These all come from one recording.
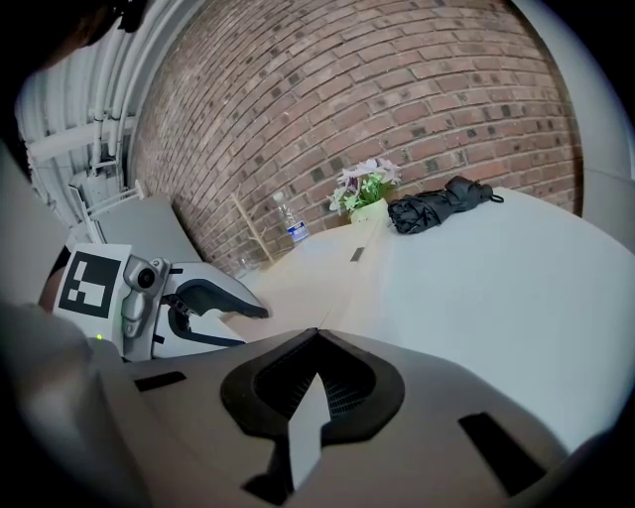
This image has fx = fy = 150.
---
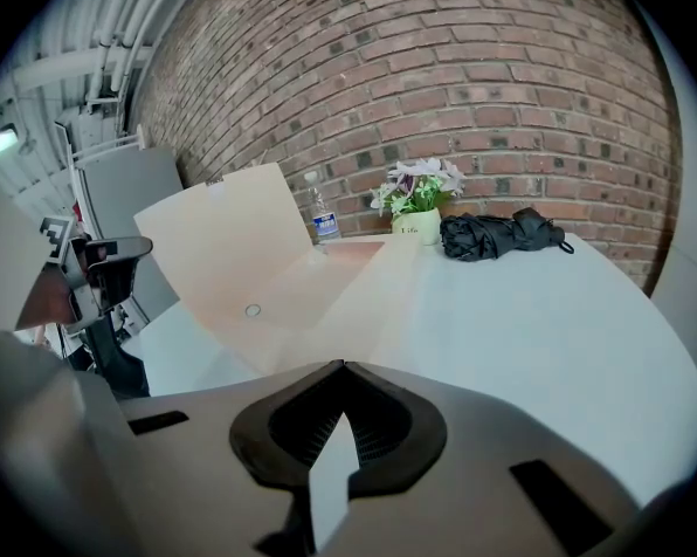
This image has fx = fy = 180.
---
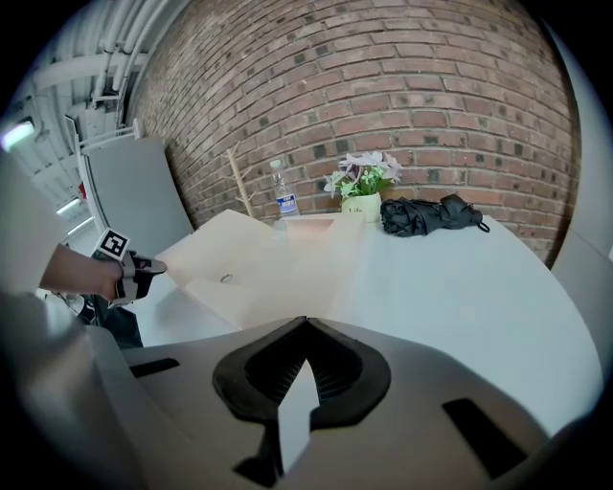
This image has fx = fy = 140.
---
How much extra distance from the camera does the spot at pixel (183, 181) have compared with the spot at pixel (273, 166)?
Around 373 millimeters

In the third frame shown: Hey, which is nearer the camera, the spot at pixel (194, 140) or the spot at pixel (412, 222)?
The spot at pixel (412, 222)

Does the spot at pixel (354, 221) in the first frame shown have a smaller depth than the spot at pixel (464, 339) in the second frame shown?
No

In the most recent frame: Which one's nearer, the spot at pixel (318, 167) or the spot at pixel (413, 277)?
The spot at pixel (413, 277)

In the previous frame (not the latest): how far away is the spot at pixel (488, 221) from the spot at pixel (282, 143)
Around 619 millimeters

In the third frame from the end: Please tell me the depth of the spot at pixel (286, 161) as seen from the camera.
Around 489 millimeters

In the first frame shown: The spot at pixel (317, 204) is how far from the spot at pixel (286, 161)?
Around 200 millimeters

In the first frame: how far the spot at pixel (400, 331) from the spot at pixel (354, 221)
Around 336 millimeters

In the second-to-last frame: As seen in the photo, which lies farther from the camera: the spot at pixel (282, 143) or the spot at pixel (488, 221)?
The spot at pixel (282, 143)

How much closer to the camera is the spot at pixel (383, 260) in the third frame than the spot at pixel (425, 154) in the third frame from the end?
97 millimeters

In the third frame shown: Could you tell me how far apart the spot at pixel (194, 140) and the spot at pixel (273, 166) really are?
Around 641 millimeters

